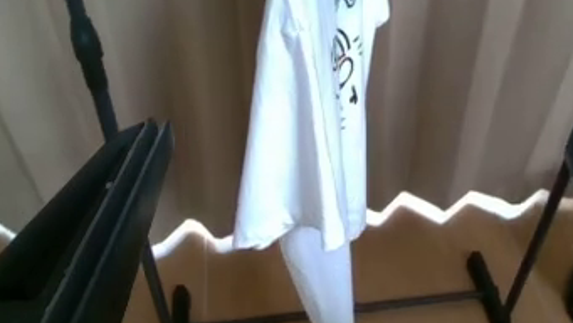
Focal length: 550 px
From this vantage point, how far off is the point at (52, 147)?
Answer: 127.9 cm
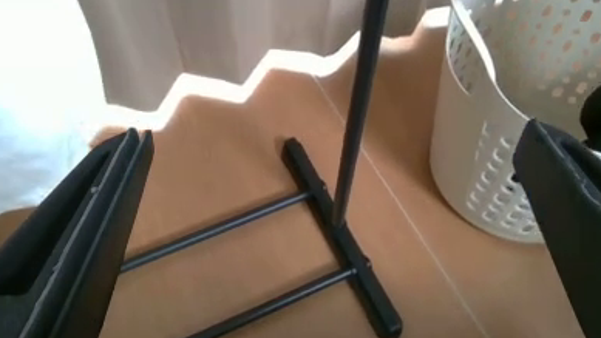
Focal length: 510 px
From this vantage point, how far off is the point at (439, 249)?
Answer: 89.3 cm
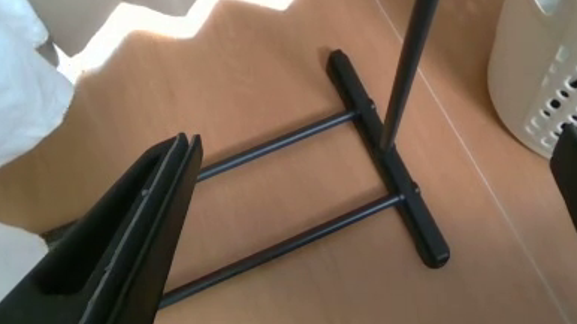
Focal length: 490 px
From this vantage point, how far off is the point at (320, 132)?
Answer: 84.0 cm
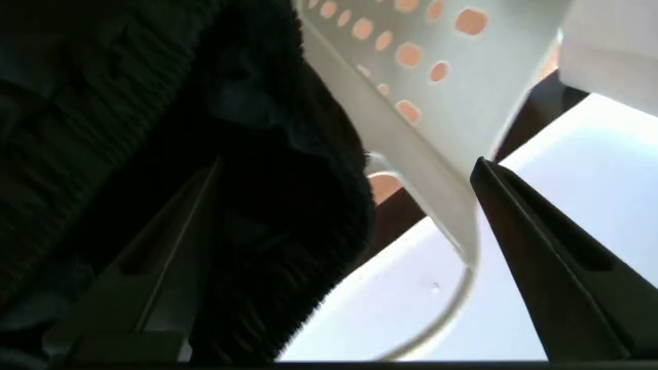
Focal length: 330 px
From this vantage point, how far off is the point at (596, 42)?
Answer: 53.3 cm
